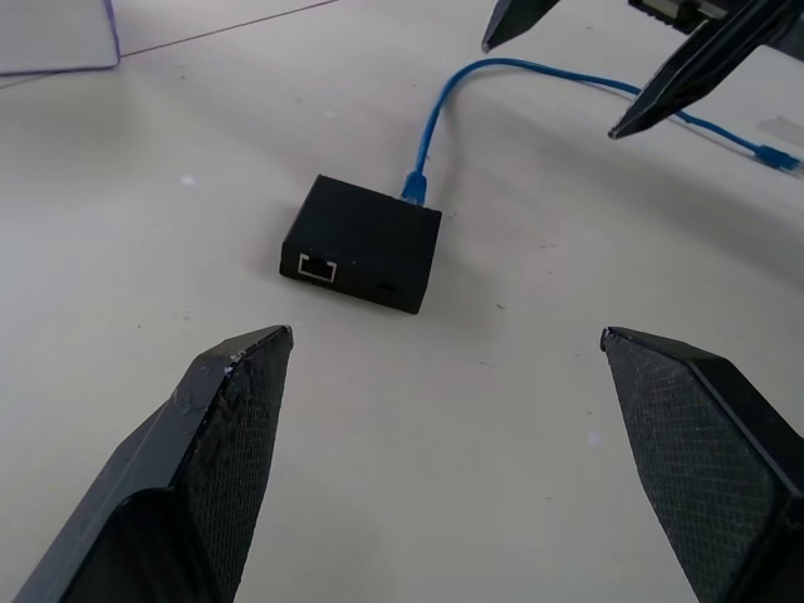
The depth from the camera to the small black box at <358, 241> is 18.9 cm.
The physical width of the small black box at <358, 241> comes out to 5.4 cm.
